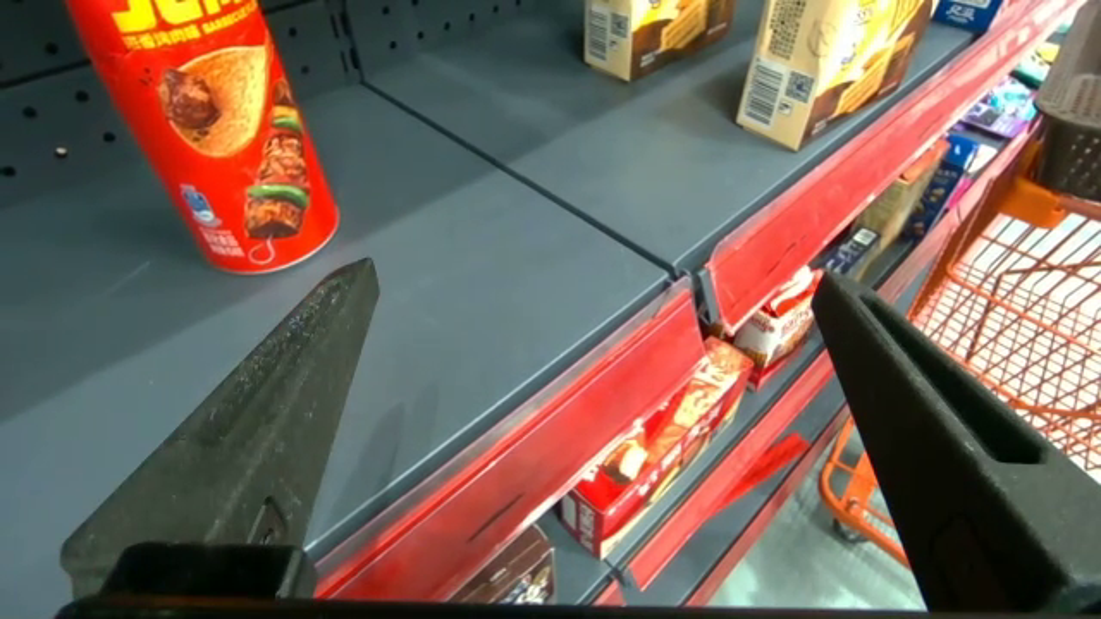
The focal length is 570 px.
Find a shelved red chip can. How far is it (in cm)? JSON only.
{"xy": [184, 59], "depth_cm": 20.4}
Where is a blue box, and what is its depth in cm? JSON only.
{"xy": [960, 153], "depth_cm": 77.1}
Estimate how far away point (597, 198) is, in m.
0.296
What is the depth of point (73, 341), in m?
0.240
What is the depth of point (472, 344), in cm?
23.3
